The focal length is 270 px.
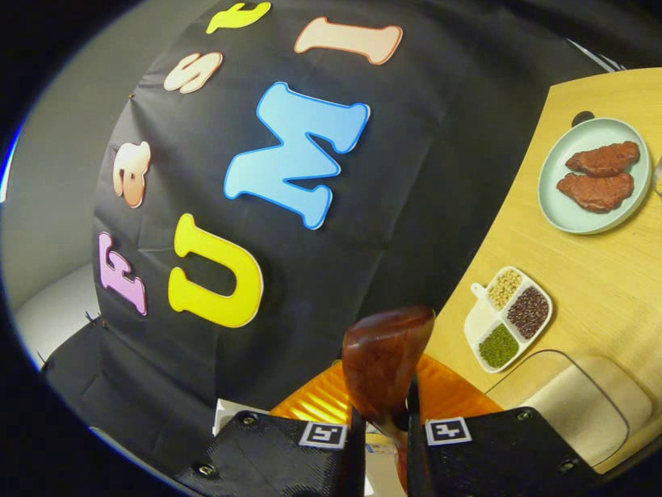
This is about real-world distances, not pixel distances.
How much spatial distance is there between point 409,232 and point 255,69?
655 mm

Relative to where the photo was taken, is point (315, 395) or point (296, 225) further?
point (296, 225)

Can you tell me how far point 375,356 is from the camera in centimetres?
7.1

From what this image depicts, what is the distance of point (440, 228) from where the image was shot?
54.2 cm

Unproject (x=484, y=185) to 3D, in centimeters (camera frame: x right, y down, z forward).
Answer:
(33.9, -16.3, 49.3)

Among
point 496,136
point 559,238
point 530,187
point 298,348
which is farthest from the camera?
point 298,348

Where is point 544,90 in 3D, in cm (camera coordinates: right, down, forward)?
(50.7, -46.2, 36.4)

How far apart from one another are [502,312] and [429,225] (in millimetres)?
290

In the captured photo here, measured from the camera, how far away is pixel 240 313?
0.670m

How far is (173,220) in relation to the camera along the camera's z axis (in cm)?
65.9

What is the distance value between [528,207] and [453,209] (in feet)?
0.606

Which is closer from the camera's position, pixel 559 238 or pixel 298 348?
pixel 559 238

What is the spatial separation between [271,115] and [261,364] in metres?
0.778

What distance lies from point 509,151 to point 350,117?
0.378 meters

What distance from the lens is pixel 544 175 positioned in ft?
0.950

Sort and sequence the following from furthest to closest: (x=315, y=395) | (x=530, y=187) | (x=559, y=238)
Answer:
1. (x=530, y=187)
2. (x=559, y=238)
3. (x=315, y=395)

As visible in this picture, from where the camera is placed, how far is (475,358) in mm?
337

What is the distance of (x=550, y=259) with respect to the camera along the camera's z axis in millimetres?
268

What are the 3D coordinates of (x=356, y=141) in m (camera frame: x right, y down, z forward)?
(0.048, -0.266, 0.529)

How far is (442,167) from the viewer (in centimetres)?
50.5

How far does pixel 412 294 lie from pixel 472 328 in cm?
22.8

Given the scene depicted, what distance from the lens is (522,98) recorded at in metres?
0.394

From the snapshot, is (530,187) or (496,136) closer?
(530,187)
